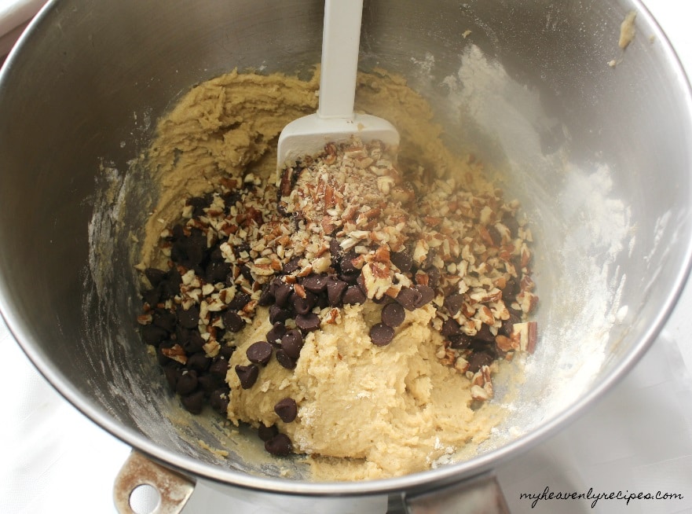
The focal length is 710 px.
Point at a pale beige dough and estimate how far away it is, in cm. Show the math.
Pixel: (336, 357)
Endpoints: (229, 75), (408, 471)
Span in pixels = √((408 - 229)² + (471 - 75)²) = 435 px
Actual span ≈ 17.1 cm
Distance from the camera = focal length · actual span / span in pixels = 710 · 17.1 / 435 = 27.9 cm
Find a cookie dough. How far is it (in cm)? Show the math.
Pixel: (342, 342)
Endpoints: (157, 131), (493, 424)
Span in pixels = √((493 - 157)² + (424 - 131)²) = 446 px
Actual span ≈ 18.4 cm
Distance from the camera = focal length · actual span / span in pixels = 710 · 18.4 / 446 = 29.3 cm
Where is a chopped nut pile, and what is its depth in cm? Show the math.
Pixel: (333, 269)
Endpoints: (144, 294), (528, 247)
Span in pixels = √((528 - 144)² + (294 - 247)²) = 387 px
Actual span ≈ 16.0 cm
Distance from the camera = focal length · actual span / span in pixels = 710 · 16.0 / 387 = 29.4 cm
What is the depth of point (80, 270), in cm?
26.8
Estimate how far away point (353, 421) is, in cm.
26.8
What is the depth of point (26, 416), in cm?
29.1
